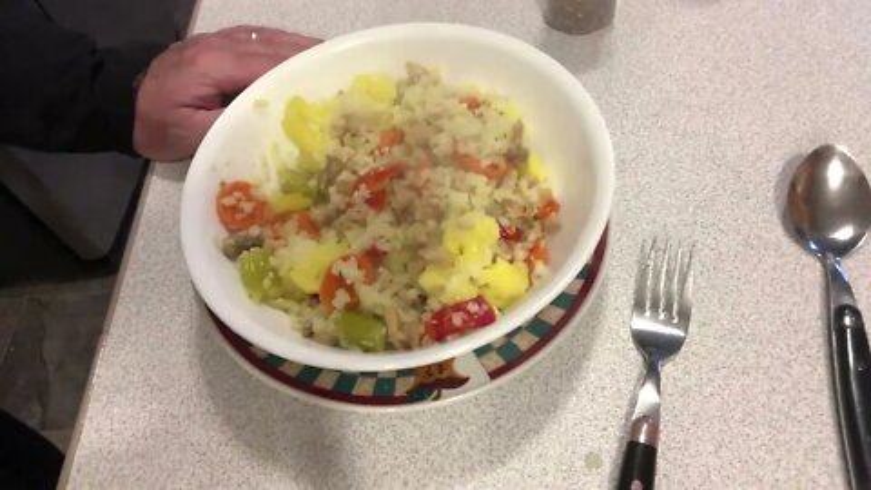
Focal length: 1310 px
Is the diced carrot piece at (238, 205) at less than 300 millimetres from the camera? Answer yes or no.

No

From this vantage point, how far off is the white ceramic bowl at (389, 53) (millimeters)?

666

please estimate depth for the bowl of food at (396, 198)
Use millimeters.

611

Depth estimate for the spot at (826, 229), please. Use millimeters.

621

